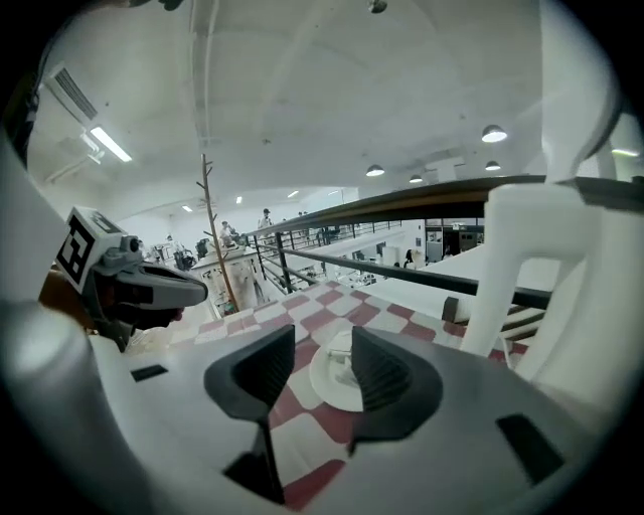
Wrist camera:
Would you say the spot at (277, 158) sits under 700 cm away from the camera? yes
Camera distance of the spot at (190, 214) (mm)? Maybe 4602 mm.
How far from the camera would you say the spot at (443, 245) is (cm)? Looks like 548 cm.
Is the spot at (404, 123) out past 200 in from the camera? no
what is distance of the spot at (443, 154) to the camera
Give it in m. The spot at (443, 154) sits about 3.93 m away.
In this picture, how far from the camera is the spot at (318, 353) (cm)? 26 cm or so.
